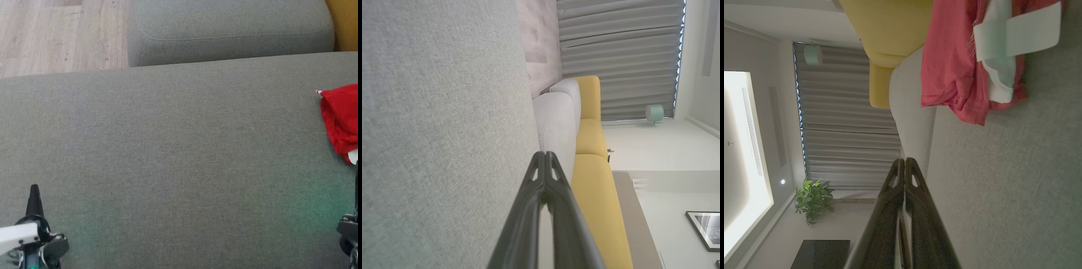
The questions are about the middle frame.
Question: distance from camera to the grey curtain seen at x=621, y=56? Give it in cm. Round it. Reply in plain English.
Answer: I'd estimate 323 cm.

Question: Where along the depth axis is the yellow sofa seen at x=596, y=195, counting from the camera? Give it in cm. Round it. Reply in plain English.
Answer: The yellow sofa seen at x=596, y=195 sits about 118 cm away.

Question: From the camera, how far is the spot at x=687, y=36? Give it in cm. Round it. Reply in plain English.
Answer: Around 288 cm.

Question: Let me know the depth of the spot at x=688, y=159. Give it in cm. Round it. Reply in plain English.
Answer: It's 198 cm away.

